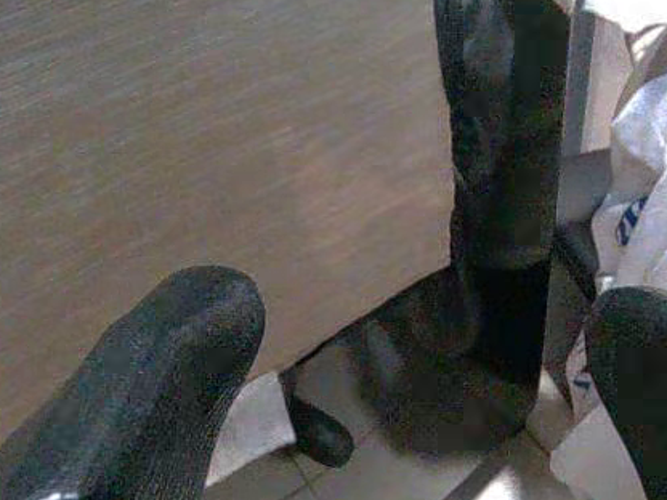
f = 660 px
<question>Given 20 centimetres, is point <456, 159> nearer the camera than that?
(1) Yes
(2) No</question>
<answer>(2)</answer>
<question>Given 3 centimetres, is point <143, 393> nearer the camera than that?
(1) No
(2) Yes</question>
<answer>(1)</answer>
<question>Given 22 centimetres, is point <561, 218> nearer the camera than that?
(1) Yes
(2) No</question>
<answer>(2)</answer>
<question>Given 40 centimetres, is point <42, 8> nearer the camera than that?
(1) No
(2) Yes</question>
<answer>(2)</answer>
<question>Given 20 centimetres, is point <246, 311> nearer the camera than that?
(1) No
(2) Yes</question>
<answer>(2)</answer>
